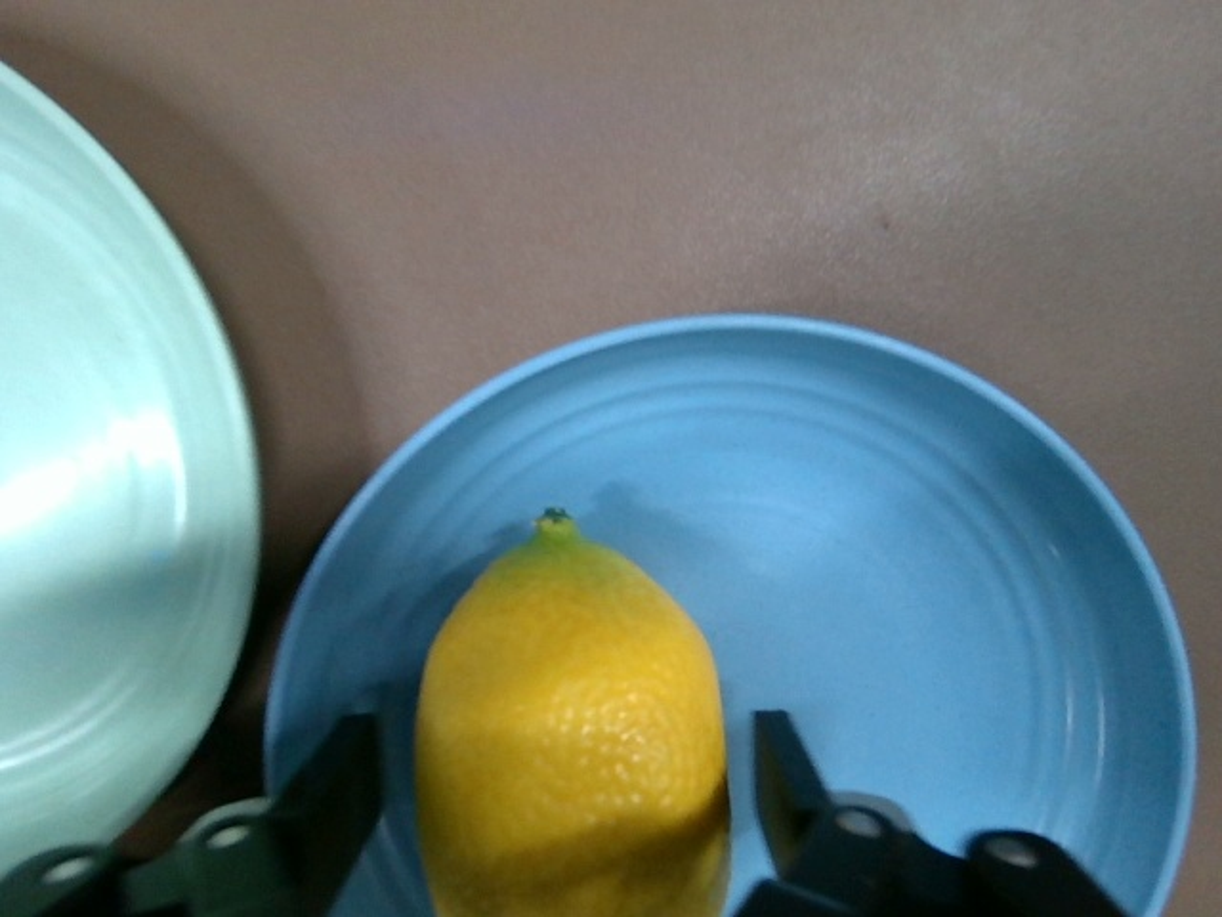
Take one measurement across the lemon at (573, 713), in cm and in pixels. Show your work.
Real size ≈ 5.4 cm
Edges: (419, 713), (720, 713)
Size in the image = 720 - 419 = 301 px
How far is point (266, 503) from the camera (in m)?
0.167
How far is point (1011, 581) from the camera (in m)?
0.158
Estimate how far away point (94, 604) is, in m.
0.157
